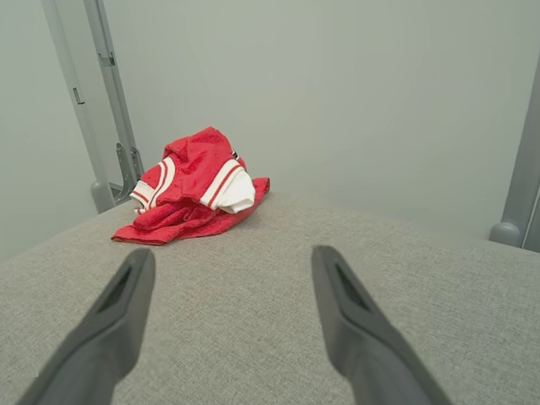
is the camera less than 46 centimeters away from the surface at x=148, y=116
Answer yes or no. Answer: no
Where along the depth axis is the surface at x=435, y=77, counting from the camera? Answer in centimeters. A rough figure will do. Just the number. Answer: 64
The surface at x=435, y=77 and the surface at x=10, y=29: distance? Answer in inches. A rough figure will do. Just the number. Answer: 29
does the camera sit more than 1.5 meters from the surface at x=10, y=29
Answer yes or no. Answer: no
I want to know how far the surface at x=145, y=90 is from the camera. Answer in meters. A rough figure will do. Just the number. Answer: 1.05
